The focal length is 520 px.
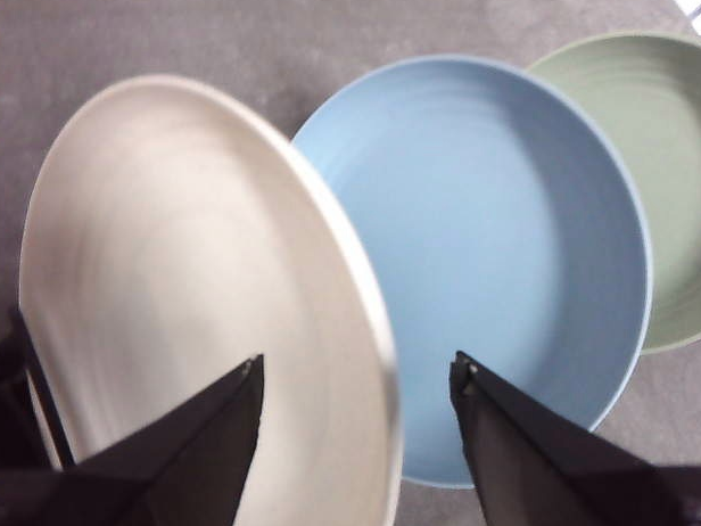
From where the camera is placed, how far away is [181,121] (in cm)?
16.7

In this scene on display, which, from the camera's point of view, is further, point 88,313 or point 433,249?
point 433,249

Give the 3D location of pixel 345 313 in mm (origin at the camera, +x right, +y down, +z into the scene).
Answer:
(-1, 14, 141)

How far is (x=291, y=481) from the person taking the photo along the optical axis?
16.7 centimetres

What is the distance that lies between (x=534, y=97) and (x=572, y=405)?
5.03 inches

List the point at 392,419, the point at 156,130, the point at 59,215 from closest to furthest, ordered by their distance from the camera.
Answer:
1. the point at 392,419
2. the point at 156,130
3. the point at 59,215

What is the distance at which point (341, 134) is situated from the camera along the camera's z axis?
10.50 inches

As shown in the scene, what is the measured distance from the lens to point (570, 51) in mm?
313

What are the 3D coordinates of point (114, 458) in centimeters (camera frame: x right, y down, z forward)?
(-3.8, 3.1, 8.3)

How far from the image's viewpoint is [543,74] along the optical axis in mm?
326

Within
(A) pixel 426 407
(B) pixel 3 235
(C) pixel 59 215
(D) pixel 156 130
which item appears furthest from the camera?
(B) pixel 3 235

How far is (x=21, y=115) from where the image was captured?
1.041 ft

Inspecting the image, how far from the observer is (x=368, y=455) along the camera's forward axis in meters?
0.136

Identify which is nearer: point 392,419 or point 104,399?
point 392,419

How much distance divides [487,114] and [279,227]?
4.94 inches

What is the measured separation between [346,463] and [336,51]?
1.232 feet

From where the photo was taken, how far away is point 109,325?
0.728 feet

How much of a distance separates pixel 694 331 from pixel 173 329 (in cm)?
28.2

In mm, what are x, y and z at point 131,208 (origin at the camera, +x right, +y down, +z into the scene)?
(-83, -21, 199)

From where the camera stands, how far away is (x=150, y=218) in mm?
197

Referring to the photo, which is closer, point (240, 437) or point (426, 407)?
point (240, 437)

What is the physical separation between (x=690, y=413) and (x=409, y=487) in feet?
0.866

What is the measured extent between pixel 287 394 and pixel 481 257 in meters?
0.123
